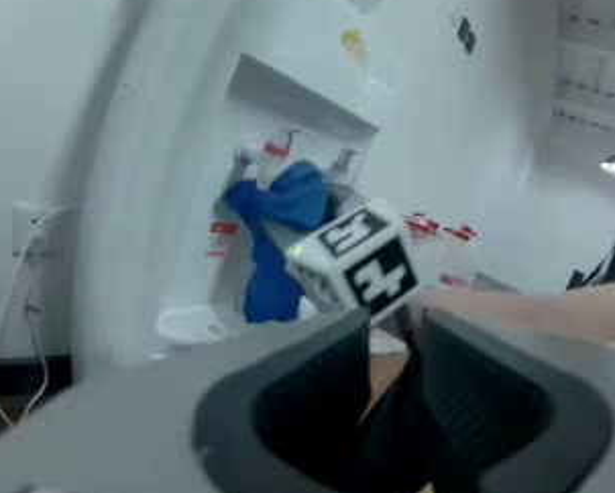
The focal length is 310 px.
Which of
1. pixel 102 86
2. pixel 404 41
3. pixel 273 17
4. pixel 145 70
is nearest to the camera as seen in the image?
pixel 273 17

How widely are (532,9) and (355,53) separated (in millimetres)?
2148

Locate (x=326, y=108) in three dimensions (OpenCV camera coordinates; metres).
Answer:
(0.018, -0.156, 0.330)

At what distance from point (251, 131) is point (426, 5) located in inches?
34.96

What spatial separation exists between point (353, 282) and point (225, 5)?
0.789 ft

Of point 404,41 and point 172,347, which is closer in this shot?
point 172,347

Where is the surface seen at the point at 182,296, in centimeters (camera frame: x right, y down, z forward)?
(-14.2, 6.0, 36.3)

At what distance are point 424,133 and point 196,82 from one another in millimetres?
1112

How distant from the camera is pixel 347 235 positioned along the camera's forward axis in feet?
0.785

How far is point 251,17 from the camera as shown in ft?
0.687

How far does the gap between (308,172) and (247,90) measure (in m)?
0.104

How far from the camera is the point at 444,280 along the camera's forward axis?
4.776ft

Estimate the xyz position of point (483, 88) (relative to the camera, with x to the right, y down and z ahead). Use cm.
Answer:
(93.0, -82.2, 130.9)

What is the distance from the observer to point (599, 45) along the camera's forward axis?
164.9 centimetres

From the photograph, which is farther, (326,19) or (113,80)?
(113,80)

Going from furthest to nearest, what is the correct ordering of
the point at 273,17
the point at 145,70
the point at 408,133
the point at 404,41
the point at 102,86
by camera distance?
1. the point at 408,133
2. the point at 404,41
3. the point at 102,86
4. the point at 145,70
5. the point at 273,17

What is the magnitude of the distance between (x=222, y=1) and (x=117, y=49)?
0.996ft

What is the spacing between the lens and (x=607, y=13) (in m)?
1.371

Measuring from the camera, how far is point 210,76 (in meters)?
0.224

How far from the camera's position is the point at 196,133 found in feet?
0.806

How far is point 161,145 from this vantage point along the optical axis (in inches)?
10.07

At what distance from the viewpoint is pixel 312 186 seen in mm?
316

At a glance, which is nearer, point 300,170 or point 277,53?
point 277,53
